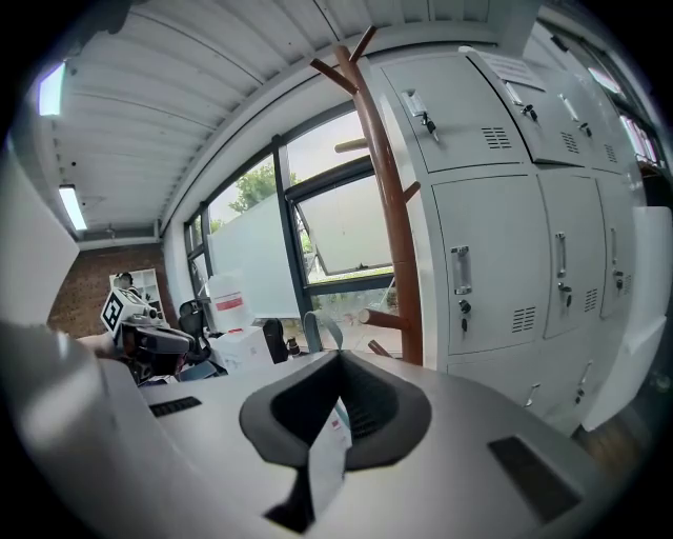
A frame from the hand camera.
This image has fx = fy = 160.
### Where in the image can you see a peg?
column 382, row 317

